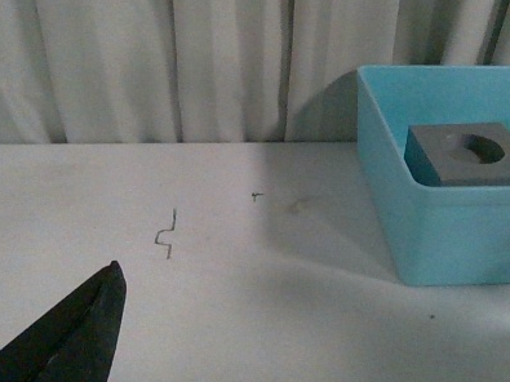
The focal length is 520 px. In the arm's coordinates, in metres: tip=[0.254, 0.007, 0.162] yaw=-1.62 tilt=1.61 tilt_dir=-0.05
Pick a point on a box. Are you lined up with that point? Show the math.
Box: pixel (484, 232)
Going straight down, the gripper lands: below the image
Gap right in the image ≈ 0.153 m
Gap up in the image ≈ 0.234 m
Image right, in the arm's axes = (cos(yaw), sin(yaw)) = (cos(-1.62), sin(-1.62)) = (-0.049, -0.999)
Image up, in the arm's axes = (-sin(yaw), cos(yaw)) = (0.999, -0.049)
Move = gap right × image right + gap up × image up = 0.153 × (-0.049, -0.999) + 0.234 × (0.999, -0.049) = (0.226, -0.164) m
New position = tip + move = (0.254, 0.007) + (0.226, -0.164) = (0.480, -0.157) m
Distance to move = √(0.226² + (-0.164)²) = 0.279 m
Lined up (within 0.02 m)? 0.279 ≥ 0.02, so no
